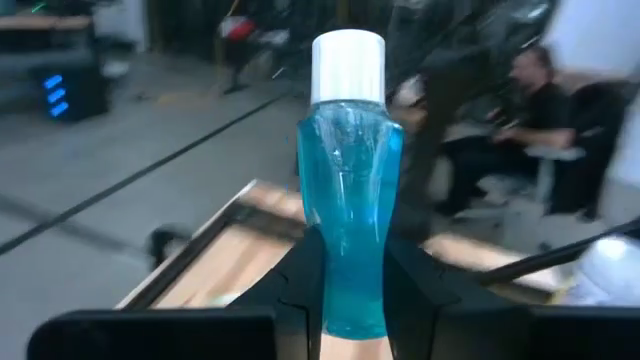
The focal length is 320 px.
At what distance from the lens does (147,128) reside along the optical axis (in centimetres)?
313.3

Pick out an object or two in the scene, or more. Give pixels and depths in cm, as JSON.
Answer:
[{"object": "white cap", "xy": [348, 68], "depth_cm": 9.7}]

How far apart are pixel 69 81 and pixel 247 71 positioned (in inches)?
86.49

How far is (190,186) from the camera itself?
7.781 feet

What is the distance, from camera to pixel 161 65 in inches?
192.74

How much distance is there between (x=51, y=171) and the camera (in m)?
2.262

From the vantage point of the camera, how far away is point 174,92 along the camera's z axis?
162.12 inches

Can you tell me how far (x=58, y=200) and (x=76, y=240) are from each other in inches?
18.31

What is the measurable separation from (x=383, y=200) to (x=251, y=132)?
3471mm

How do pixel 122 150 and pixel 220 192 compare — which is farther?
pixel 122 150

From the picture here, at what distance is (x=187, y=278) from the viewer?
0.560m

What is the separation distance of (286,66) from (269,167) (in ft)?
7.576

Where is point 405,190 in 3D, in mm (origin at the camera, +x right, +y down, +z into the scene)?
(146, 12, 567)

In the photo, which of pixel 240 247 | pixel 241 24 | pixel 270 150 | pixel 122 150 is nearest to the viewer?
pixel 240 247

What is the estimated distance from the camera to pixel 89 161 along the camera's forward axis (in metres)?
2.460

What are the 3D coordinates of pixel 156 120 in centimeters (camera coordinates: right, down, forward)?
(-171.6, -65.2, 333.8)

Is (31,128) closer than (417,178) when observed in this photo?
No

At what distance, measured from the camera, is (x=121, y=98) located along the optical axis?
371.9cm
